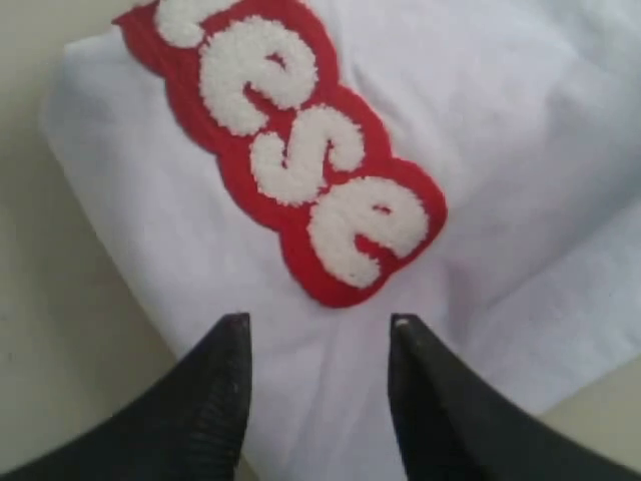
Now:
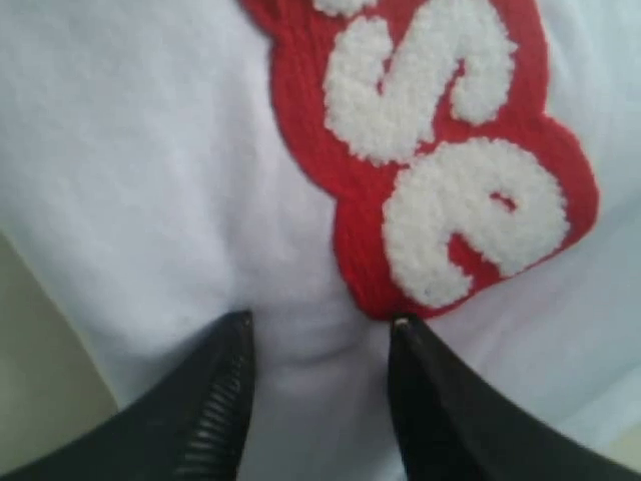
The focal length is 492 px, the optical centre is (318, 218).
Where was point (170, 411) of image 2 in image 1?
on the gripper
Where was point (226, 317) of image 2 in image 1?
on the gripper
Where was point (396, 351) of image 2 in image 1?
on the gripper
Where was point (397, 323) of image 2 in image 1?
on the gripper
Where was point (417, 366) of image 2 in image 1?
on the gripper
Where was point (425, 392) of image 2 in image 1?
on the gripper
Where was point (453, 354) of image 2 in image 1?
on the gripper
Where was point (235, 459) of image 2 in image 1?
on the gripper
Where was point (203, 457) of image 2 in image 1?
on the gripper
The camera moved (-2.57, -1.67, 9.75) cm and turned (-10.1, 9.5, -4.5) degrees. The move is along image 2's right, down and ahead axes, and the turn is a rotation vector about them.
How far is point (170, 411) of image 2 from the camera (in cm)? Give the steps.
Same point in image 1: it moves with the camera, so can't triangulate
Estimated depth: about 7.5 cm
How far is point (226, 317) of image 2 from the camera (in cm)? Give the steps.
Same point in image 1: it moves with the camera, so can't triangulate
Estimated depth: about 11.1 cm
